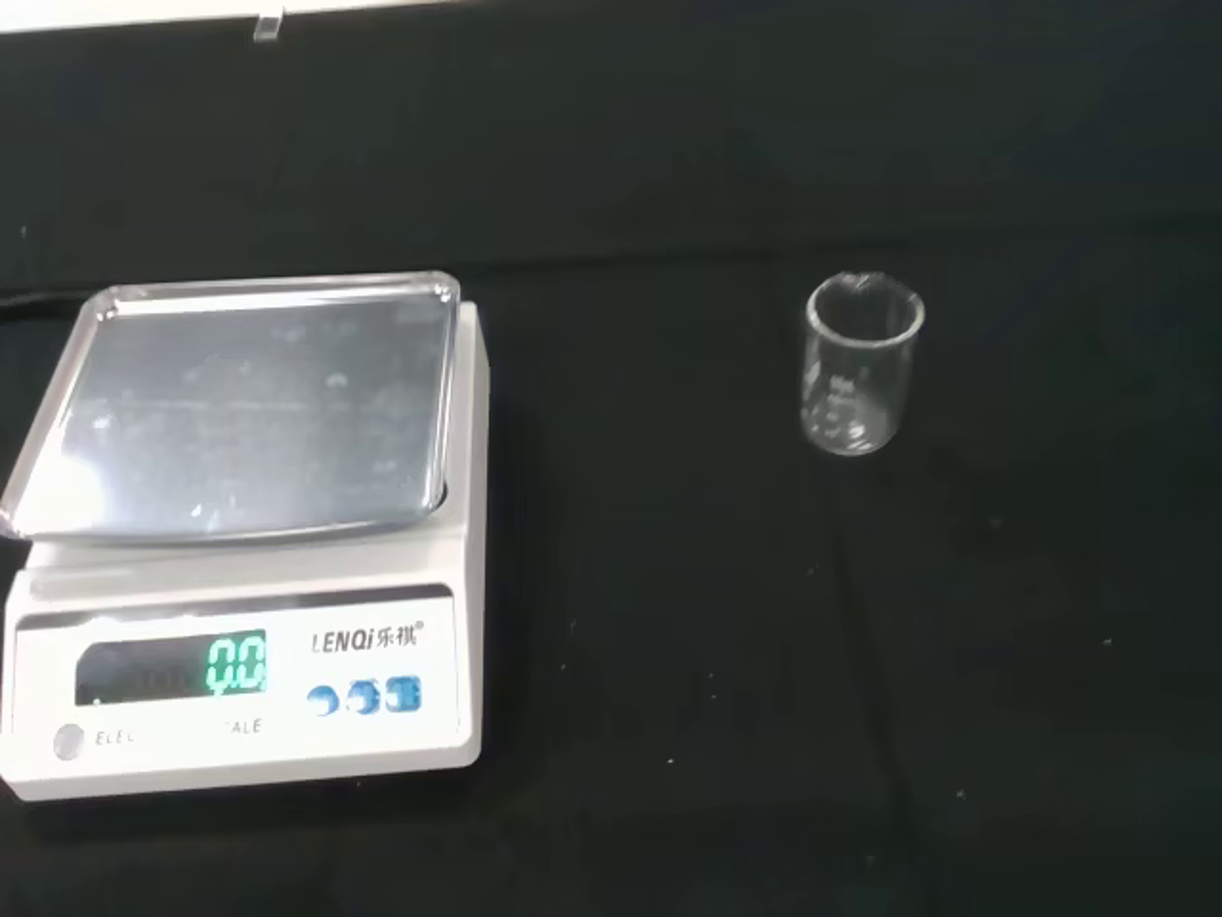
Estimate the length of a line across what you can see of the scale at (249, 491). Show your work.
Actual span ≈ 19.0 cm
Edges: (16, 536), (484, 536)
Span in the image = 484 - 16 = 468 px
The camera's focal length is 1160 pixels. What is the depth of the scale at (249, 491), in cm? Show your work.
Depth = focal length * actual span / span in the image = 1160 * 19.0 / 468 = 47.1 cm
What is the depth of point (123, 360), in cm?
55.2
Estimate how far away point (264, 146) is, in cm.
80.2
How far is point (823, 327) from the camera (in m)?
0.545
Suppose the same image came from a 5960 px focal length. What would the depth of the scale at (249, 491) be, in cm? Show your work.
Depth = focal length * actual span / span in the image = 5960 * 19.0 / 468 = 242.0 cm
